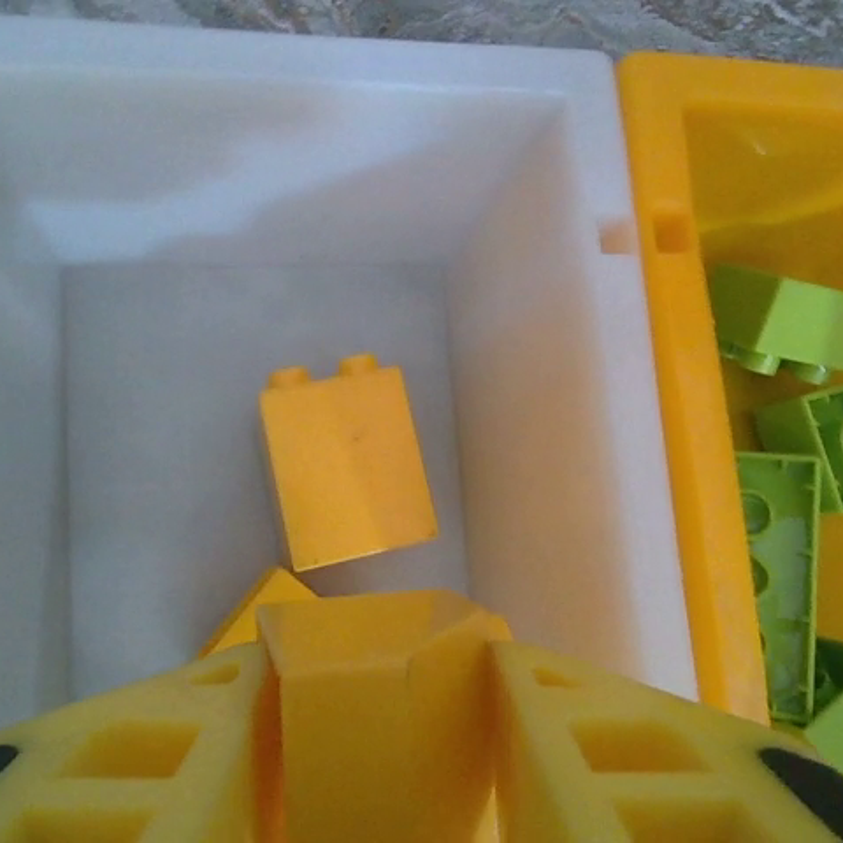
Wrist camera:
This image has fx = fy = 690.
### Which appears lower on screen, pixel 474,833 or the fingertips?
pixel 474,833

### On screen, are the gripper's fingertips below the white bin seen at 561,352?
yes

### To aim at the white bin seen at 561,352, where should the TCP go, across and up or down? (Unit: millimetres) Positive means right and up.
(32, 30)

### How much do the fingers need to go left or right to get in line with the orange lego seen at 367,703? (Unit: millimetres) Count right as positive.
-2

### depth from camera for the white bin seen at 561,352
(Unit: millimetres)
124

